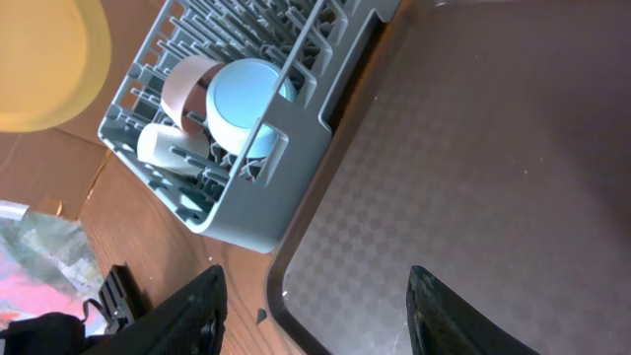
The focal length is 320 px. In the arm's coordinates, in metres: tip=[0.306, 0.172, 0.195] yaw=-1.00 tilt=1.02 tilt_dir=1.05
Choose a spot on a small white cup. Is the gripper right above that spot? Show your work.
Small white cup: at (161, 136)
Spot straight below the gripper: (473, 310)
Gap right in the picture ≈ -0.349 m
Gap up in the picture ≈ 0.231 m
Picture right, in the arm's axes = (cos(yaw), sin(yaw)) = (cos(-1.00), sin(-1.00)) = (0.540, -0.841)
Picture up, in the arm's axes = (-sin(yaw), cos(yaw)) = (0.841, 0.540)
Move = gap right × picture right + gap up × picture up = -0.349 × (0.540, -0.841) + 0.231 × (0.841, 0.540) = (0.006, 0.418) m
Goal = tip + move = (0.306, 0.172) + (0.006, 0.418) = (0.312, 0.590) m
Distance to move = √(0.006² + 0.418²) = 0.418 m
Lined up (within 0.02 m)? 0.418 ≥ 0.02, so no
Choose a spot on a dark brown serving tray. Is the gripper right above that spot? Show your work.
Dark brown serving tray: at (474, 186)
Spot straight below the gripper: (473, 310)
Gap right in the picture ≈ 0.019 m
Gap up in the picture ≈ 0.097 m
Picture right, in the arm's axes = (cos(yaw), sin(yaw)) = (cos(-1.00), sin(-1.00)) = (0.540, -0.841)
Picture up, in the arm's axes = (-sin(yaw), cos(yaw)) = (0.841, 0.540)
Move = gap right × picture right + gap up × picture up = 0.019 × (0.540, -0.841) + 0.097 × (0.841, 0.540) = (0.092, 0.036) m
Goal = tip + move = (0.306, 0.172) + (0.092, 0.036) = (0.398, 0.208) m
Distance to move = √(0.092² + 0.036²) = 0.099 m
Lined up (within 0.02 m)? 0.099 ≥ 0.02, so no
